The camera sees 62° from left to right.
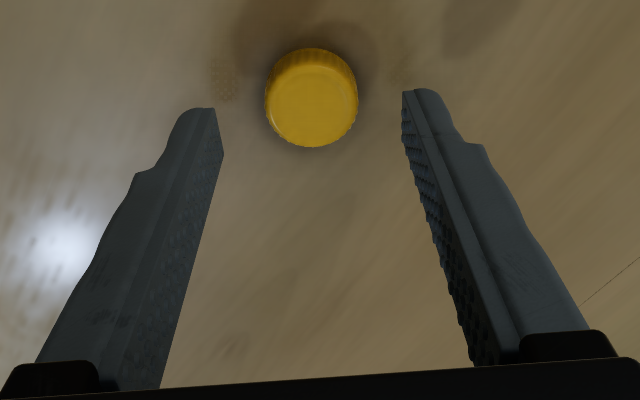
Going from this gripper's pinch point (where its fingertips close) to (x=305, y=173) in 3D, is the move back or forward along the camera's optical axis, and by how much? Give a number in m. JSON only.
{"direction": "forward", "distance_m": 0.035}

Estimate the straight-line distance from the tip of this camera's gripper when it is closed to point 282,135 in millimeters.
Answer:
15

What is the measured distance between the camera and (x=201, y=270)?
22.7 centimetres

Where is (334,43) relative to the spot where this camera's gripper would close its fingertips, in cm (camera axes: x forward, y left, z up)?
(0.8, -0.8, 2.7)

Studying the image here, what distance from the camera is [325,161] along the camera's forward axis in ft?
0.652

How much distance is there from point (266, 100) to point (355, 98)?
2.9cm

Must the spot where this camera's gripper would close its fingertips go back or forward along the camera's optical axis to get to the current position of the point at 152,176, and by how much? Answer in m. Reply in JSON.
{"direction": "back", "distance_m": 0.039}

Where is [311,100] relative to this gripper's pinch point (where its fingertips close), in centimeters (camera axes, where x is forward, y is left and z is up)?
(0.5, 0.0, 0.8)

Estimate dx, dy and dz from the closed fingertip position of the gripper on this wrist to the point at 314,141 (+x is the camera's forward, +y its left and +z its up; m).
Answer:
(0.013, -0.001, -0.004)

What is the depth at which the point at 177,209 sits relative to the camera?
11.7 centimetres

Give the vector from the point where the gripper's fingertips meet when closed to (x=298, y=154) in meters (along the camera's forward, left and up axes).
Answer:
(0.030, 0.005, -0.007)

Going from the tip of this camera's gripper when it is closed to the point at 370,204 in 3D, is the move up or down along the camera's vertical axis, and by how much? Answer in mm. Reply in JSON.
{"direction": "down", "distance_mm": 26}

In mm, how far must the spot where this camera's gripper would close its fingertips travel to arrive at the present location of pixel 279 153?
33

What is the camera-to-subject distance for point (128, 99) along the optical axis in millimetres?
183

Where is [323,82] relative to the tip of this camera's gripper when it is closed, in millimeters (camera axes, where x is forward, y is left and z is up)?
(2, -4, 13)

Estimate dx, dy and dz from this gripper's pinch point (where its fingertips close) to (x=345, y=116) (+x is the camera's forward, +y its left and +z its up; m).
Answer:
(0.008, -0.011, 0.003)

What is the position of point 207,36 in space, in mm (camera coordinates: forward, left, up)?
(172, 37, 53)

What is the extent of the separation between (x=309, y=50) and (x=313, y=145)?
0.031 metres

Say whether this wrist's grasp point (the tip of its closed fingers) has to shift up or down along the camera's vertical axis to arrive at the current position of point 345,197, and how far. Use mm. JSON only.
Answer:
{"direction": "down", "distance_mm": 23}

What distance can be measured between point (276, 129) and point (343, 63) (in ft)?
0.102
